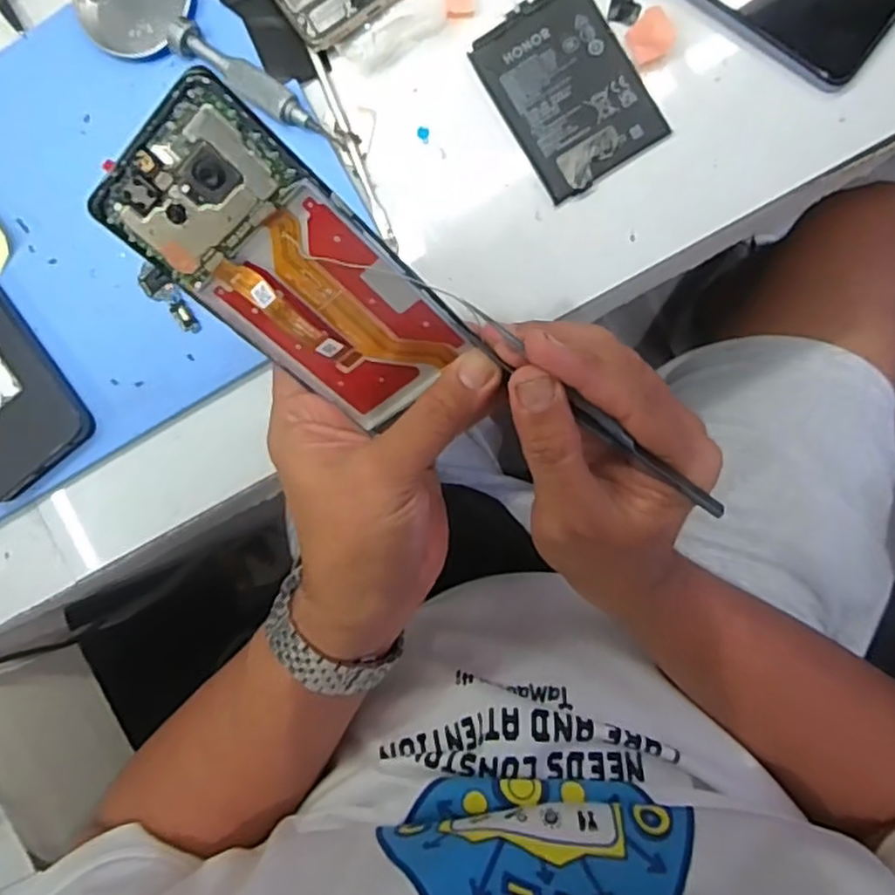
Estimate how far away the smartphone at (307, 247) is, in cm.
26.7
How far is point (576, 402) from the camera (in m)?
0.277
